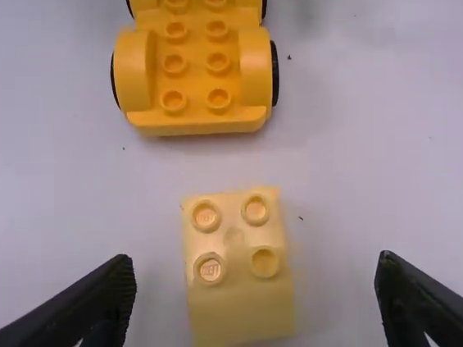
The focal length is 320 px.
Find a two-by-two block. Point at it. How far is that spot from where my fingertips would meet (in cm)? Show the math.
Where the fingertips would meet: at (254, 271), depth: about 9.5 cm
Two-by-two block: at (238, 268), depth: about 9.8 cm
Forward = object depth - fingertip depth = 9.8 - 9.5 = 0.3 cm
Right of the fingertips: about -0.5 cm
Down from the fingertips: about 0.0 cm
Total distance = sqrt(forward^2 + right^2 + down^2) = sqrt(0.3^2 + (-0.5)^2 + 0.0^2) = 0.6 cm
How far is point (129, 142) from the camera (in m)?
0.13
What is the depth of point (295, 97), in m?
0.14
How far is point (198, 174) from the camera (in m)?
0.13
